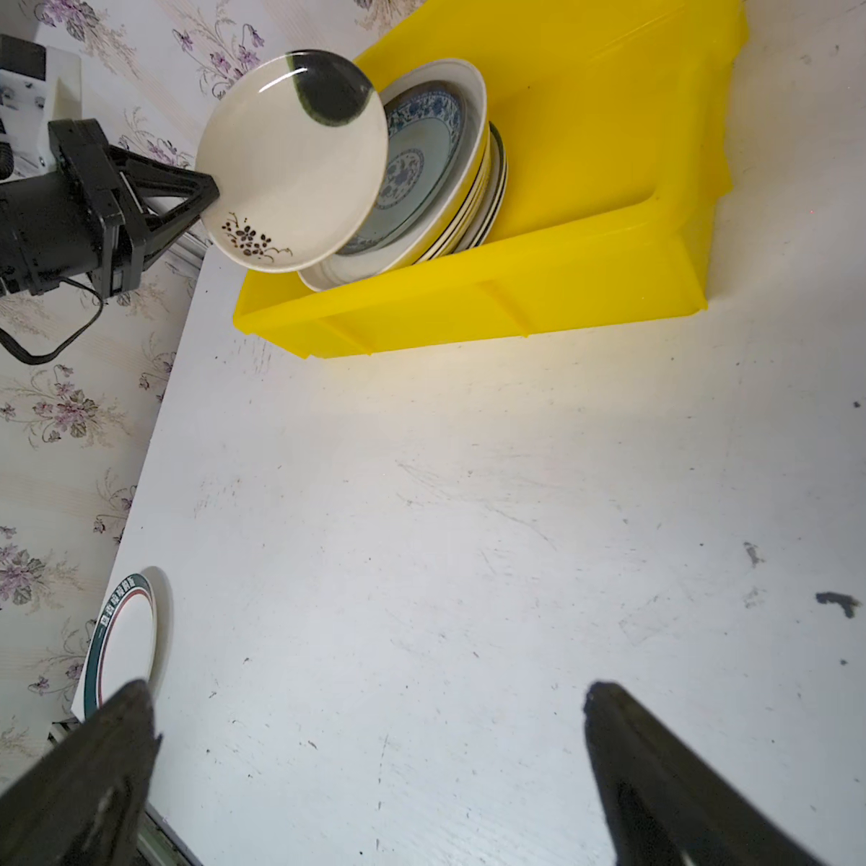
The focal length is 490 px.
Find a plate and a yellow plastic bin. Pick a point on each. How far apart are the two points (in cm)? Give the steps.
Plate: pixel (295, 142), depth ~ 35.8 cm
Yellow plastic bin: pixel (608, 79), depth ~ 34.7 cm
Difference in the image plane ~ 22.8 cm
Depth difference = 35.8 - 34.7 = 1.1 cm
Distance = sqrt(difference in the image plane**2 + depth difference**2) = sqrt(22.8**2 + 1.1**2) = 22.8 cm
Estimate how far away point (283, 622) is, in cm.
41.6
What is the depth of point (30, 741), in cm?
67.8
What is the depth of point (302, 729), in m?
0.365
